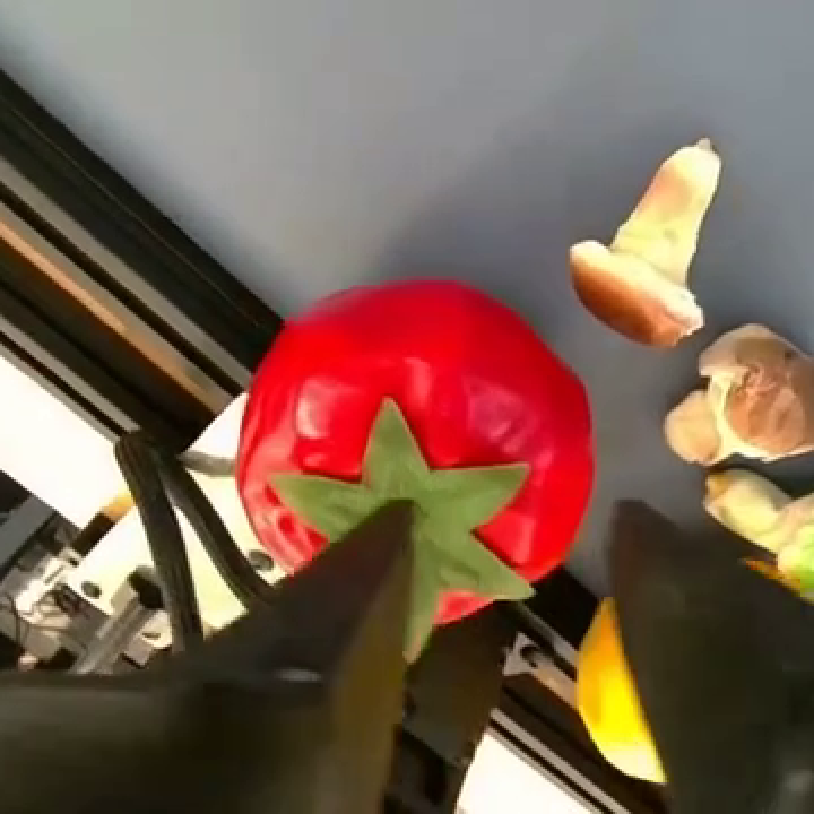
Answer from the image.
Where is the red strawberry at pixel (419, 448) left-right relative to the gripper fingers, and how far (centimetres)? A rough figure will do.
1 centimetre to the left

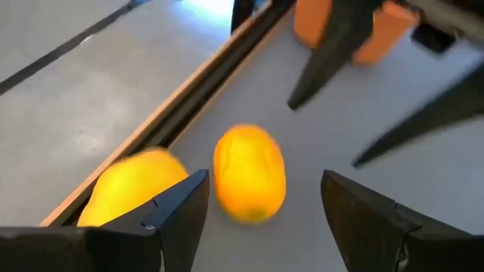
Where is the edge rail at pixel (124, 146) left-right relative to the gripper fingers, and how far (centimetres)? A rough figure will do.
11 centimetres to the left

